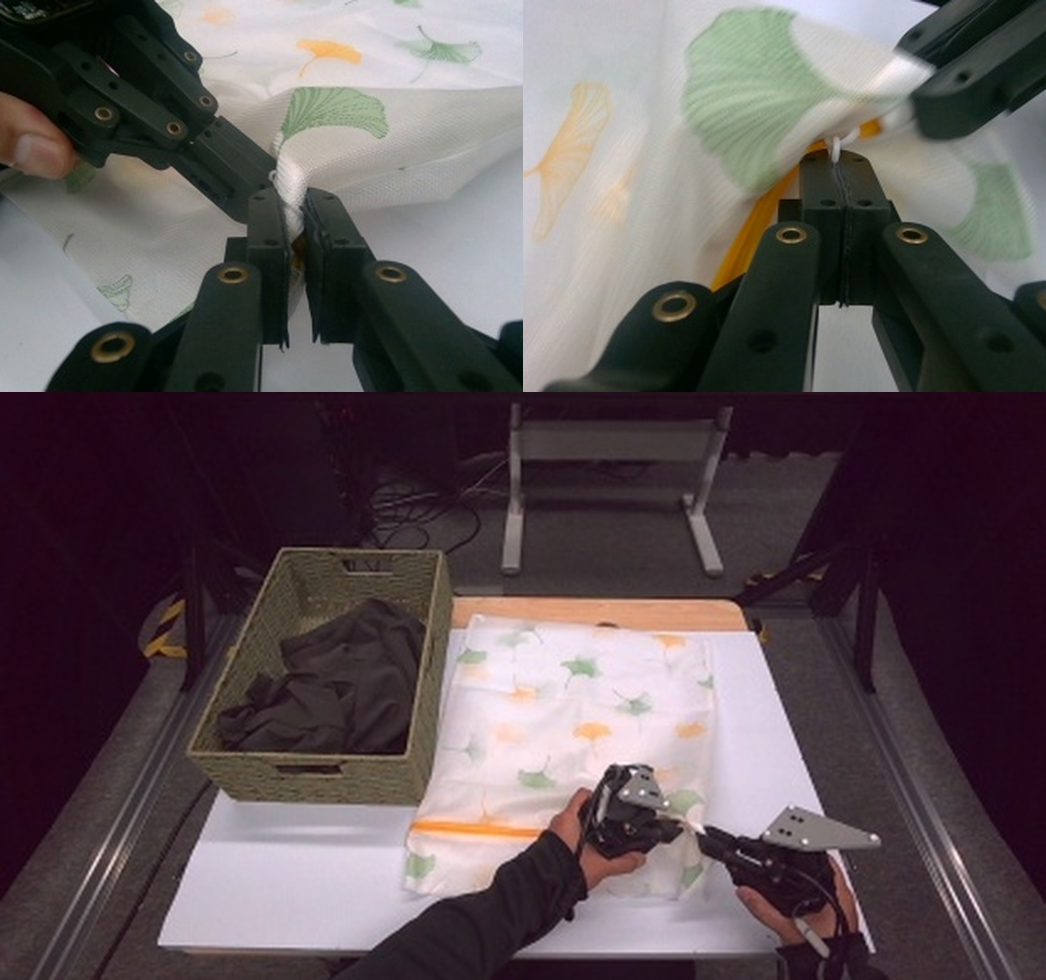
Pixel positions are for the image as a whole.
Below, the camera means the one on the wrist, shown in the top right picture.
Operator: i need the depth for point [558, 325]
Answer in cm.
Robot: 12.2 centimetres.
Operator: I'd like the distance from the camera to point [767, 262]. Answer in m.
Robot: 0.067 metres, roughly.
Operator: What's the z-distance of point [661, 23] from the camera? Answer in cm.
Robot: The depth is 22.5 centimetres.
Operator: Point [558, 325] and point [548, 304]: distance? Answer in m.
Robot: Roughly 0.009 metres.
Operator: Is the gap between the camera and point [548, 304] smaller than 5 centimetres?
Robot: Nope.
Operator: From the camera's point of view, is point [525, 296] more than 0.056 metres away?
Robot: Yep.
